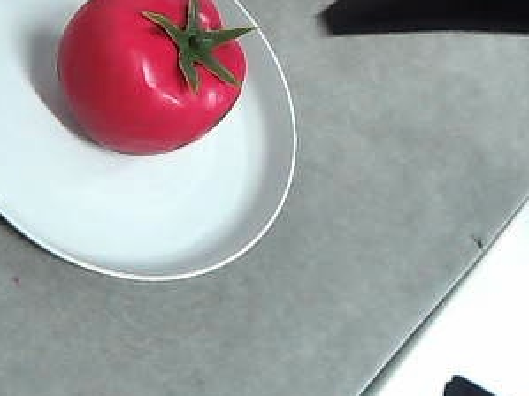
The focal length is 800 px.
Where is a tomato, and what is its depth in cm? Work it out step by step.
Location: (147, 62)
Endpoints: (81, 9), (217, 122)
Span in pixels = √((217 − 81)² + (122 − 9)²) = 177 px
Physical span ≈ 7.6 cm
Depth = focal length × physical span / span in pixels = 800 × 7.6 / 177 = 34.4 cm
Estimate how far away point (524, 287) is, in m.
0.48
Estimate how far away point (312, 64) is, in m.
0.47
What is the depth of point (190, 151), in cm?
40.5
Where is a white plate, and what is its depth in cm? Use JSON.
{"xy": [172, 216], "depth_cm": 38.7}
